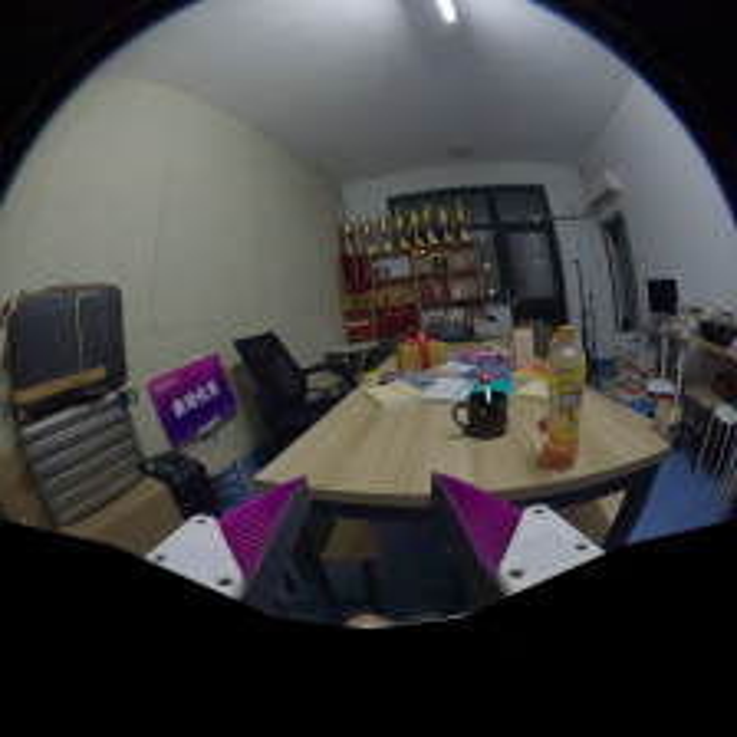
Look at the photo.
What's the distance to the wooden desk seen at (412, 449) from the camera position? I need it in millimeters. The wooden desk seen at (412, 449) sits about 547 millimeters away.
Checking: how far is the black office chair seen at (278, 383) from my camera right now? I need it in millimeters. About 1877 millimeters.
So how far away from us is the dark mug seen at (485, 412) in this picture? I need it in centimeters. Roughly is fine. The camera is 53 centimeters from the dark mug seen at (485, 412).
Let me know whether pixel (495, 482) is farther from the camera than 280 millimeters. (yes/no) Yes.
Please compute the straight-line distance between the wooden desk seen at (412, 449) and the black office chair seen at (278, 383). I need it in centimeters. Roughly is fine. Looks like 150 centimeters.
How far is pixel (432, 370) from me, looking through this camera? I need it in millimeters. It's 1134 millimeters away.
